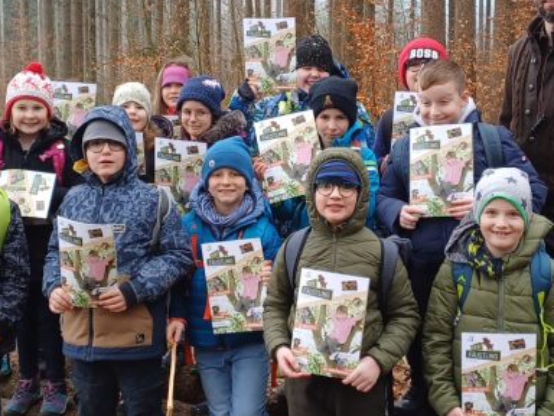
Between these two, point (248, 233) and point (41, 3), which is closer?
point (248, 233)

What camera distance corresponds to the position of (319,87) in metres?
4.51

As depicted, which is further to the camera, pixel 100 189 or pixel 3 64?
pixel 3 64

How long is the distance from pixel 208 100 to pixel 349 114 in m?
1.00

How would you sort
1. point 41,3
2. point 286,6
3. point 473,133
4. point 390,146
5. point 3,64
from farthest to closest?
point 41,3, point 3,64, point 286,6, point 390,146, point 473,133

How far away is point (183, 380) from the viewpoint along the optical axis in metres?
5.11

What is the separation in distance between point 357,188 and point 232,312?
3.21 ft

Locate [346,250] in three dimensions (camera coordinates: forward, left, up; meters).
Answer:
(3.53, -0.33, -0.20)

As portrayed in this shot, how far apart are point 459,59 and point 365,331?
8.51 metres

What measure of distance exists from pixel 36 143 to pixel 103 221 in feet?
3.78

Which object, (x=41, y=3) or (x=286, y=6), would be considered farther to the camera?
(x=41, y=3)

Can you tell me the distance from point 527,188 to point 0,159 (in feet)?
10.9

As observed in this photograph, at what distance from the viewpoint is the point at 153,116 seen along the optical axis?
18.1ft

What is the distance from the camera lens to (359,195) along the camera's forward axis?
3523 mm

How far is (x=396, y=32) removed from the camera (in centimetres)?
1376

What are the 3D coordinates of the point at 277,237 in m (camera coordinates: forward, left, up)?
(4.18, 0.00, -0.16)

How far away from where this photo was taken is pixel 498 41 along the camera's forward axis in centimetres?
1333

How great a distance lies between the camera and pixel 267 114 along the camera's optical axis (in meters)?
5.22

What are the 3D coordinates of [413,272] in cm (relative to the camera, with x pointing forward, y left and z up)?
(393, -71, -33)

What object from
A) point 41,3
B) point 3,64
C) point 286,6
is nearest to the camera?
point 286,6

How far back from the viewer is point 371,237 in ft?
11.7

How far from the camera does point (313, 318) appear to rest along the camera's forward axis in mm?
3412

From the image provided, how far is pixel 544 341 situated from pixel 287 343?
1186 mm
